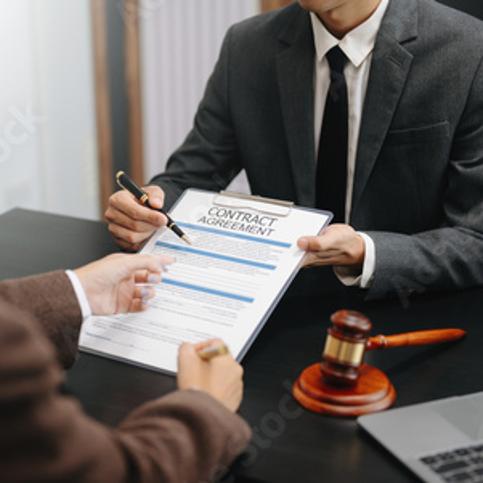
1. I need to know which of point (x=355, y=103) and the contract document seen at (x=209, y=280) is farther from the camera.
That's point (x=355, y=103).
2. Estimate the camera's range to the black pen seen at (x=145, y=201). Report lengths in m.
Maybe 1.584 metres.
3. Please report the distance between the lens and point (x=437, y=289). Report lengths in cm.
Somewhere near 155.3 centimetres.
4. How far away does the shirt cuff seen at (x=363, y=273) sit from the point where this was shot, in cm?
Looks like 152.2 centimetres.
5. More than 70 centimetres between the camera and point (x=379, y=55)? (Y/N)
Y
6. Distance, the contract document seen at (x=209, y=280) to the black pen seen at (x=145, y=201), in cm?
About 18.9 centimetres apart.
